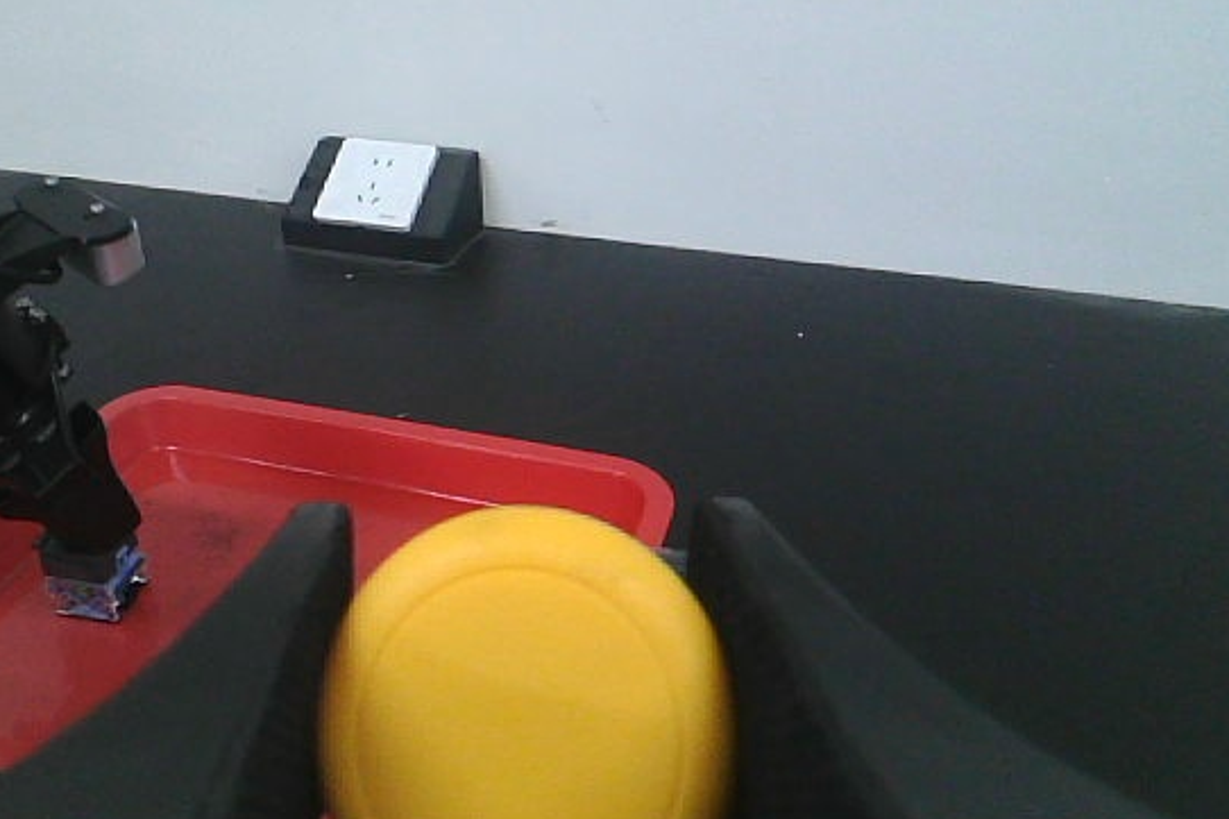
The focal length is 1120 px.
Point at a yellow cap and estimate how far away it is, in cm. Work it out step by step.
Pixel: (529, 715)
Opposite edges: (325, 695), (726, 695)
Size in pixels = 726 - 325 = 401 px
True size ≈ 3.6 cm
Depth = focal length · true size / size in pixels = 1120 · 3.6 / 401 = 10.1 cm
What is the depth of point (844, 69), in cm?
82.2
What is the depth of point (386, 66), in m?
0.941
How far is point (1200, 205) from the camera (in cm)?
78.7
